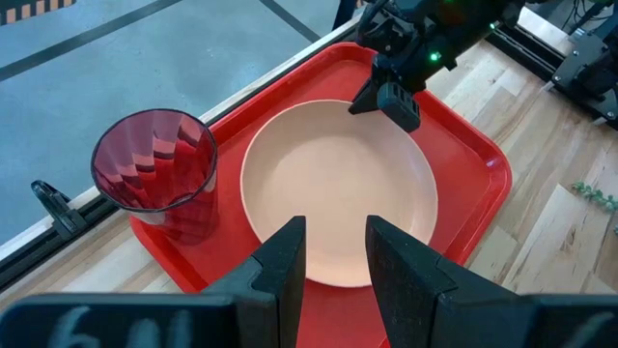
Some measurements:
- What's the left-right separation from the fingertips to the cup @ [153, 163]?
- 15.9 cm left
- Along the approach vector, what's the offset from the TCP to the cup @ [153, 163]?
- 18.2 cm
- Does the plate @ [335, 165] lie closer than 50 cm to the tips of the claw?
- yes
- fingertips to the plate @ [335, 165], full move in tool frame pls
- 2.2 cm right, 7.9 cm down and 31.8 cm forward
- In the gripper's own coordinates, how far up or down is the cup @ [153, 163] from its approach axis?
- 3.3 cm down
